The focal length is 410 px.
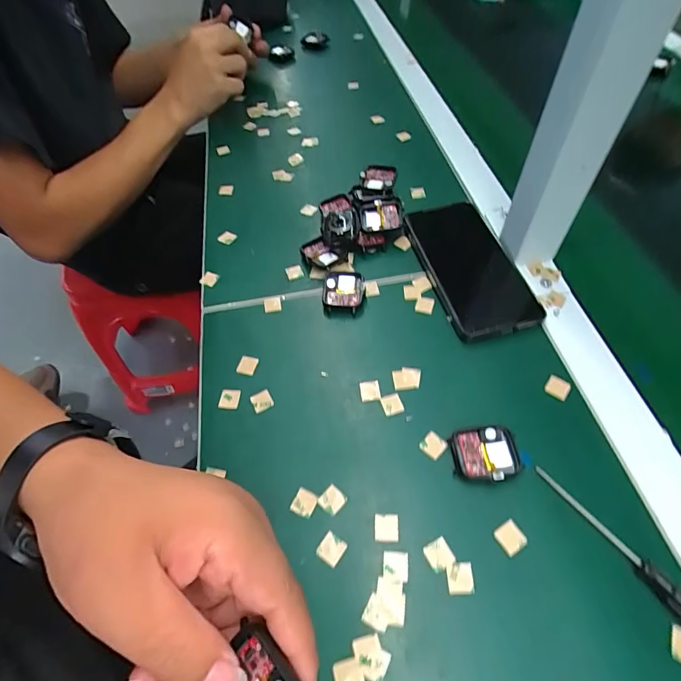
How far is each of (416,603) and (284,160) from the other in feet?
1.624

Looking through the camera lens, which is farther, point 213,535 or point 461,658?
point 461,658

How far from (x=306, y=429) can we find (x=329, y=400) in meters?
0.030

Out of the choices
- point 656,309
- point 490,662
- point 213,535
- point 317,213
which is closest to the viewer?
point 213,535

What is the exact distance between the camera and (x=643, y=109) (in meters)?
1.061

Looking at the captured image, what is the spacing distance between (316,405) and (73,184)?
1.541ft

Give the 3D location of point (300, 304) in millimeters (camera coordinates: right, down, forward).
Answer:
(-38, -34, 391)

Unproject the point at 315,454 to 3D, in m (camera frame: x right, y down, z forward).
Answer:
(-0.019, 0.086, 0.313)

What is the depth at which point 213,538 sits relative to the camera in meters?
0.170

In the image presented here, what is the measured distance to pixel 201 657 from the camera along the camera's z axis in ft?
0.517

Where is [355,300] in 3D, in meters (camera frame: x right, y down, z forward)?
(0.014, -0.037, 0.383)

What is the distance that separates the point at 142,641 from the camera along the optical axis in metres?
0.153

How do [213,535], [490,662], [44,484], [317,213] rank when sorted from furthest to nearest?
[317,213], [490,662], [44,484], [213,535]

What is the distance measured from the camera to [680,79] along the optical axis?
0.996 m

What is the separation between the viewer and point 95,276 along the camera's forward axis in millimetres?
764

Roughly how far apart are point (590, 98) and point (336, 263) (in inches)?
9.20

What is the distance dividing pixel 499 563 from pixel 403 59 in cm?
71.6

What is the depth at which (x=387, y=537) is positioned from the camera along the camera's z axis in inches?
10.71

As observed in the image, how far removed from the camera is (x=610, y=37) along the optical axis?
24.7 cm

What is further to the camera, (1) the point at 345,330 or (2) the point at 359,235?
(2) the point at 359,235

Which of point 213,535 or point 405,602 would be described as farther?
point 405,602

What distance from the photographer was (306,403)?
33.5 centimetres

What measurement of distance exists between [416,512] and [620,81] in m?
0.314
